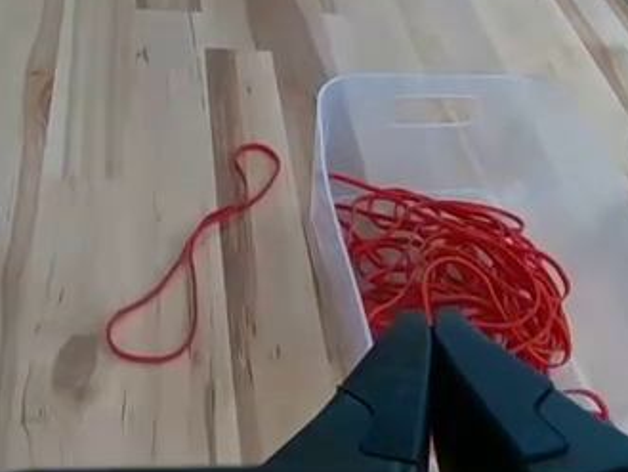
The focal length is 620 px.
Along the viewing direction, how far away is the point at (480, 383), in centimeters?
7.3 centimeters
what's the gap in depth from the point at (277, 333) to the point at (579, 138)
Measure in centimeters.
12.5 centimeters
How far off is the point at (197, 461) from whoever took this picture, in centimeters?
25.7 centimeters
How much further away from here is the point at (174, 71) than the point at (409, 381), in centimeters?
32.4 centimeters
